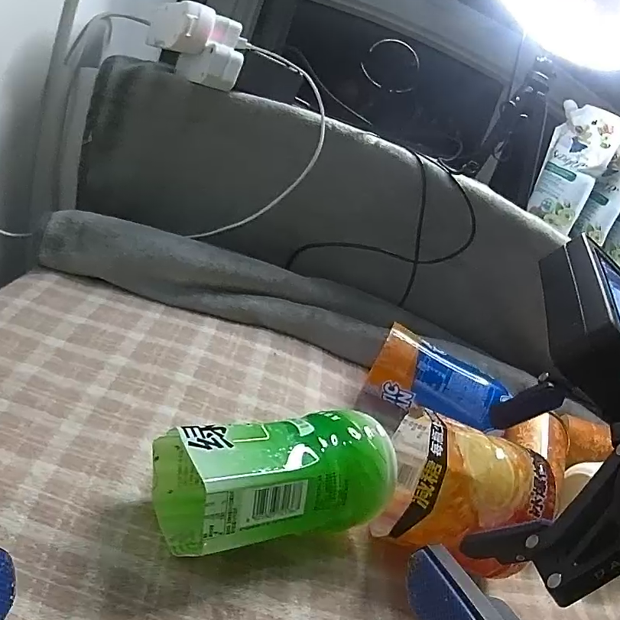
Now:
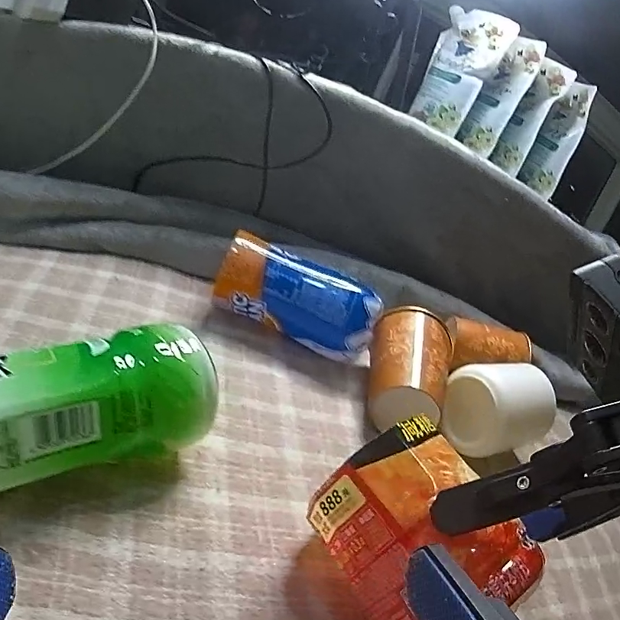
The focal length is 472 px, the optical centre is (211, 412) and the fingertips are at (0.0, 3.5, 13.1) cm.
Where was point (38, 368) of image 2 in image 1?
[256, 443]
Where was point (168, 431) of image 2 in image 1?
[356, 512]
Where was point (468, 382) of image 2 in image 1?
[582, 479]
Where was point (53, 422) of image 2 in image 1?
[270, 495]
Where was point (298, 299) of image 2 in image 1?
[444, 393]
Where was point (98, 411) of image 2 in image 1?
[306, 489]
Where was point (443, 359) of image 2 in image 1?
[562, 457]
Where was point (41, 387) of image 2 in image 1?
[261, 461]
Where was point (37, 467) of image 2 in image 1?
[246, 535]
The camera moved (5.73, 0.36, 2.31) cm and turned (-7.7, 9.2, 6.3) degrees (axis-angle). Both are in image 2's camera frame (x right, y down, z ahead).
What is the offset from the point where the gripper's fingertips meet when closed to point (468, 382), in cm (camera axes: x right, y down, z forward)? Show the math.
Match in image 1: (582, 479)
Lens distortion: too large to triangulate
Depth by eye ≈ 30.9 cm
Right of the camera ≈ 18.9 cm
Down from the camera ≈ -2.2 cm
Offset = (right, down, depth) - fingertips = (18.9, -2.2, 30.9) - (0.0, 3.5, 13.1) = (18.9, -5.7, 17.8) cm
Between the fingers? no
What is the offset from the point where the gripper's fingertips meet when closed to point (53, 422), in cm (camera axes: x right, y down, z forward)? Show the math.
Match in image 1: (270, 495)
Lens distortion: small
With the camera's turn undone = (270, 495) rotated by (7.7, -9.2, -6.3) degrees = (199, 428)
Disparity in x = 199 - 53 = 146 px
Pixels from centre = 199 - 211 = -12 px
Depth = (focal length * move right - pixels from centre * move ahead) / disparity = (472 * 5.73 - (-12) * 2.31) / 146 = (2704.56 - (-27.72)) / 146 = 2732.28 / 146 = 18.7 cm
Right of the camera ≈ -6.5 cm
Down from the camera ≈ 0.4 cm
Offset = (right, down, depth) - fingertips = (-6.5, 0.4, 18.7) - (0.0, 3.5, 13.1) = (-6.5, -3.1, 5.6) cm
Between the fingers? no
